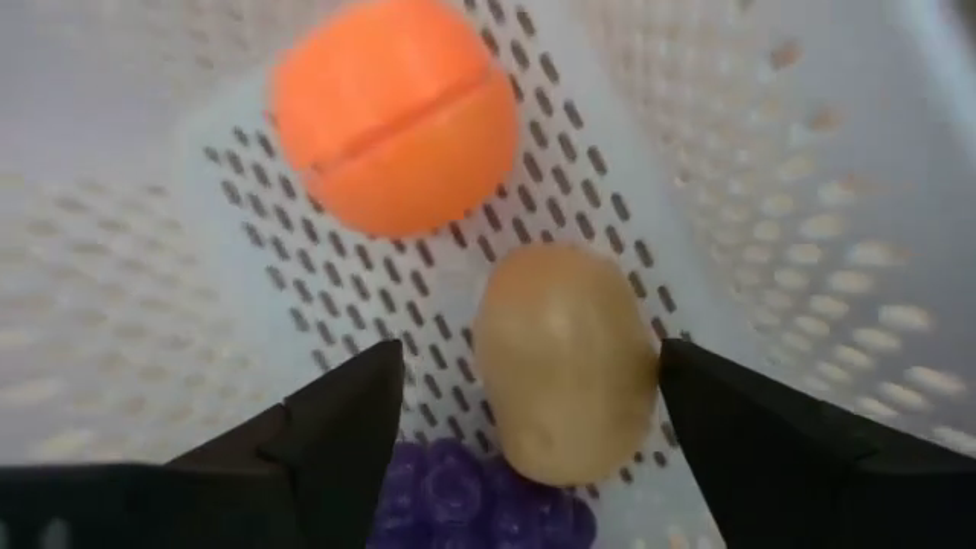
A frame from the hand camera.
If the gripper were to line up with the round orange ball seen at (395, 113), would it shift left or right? Left
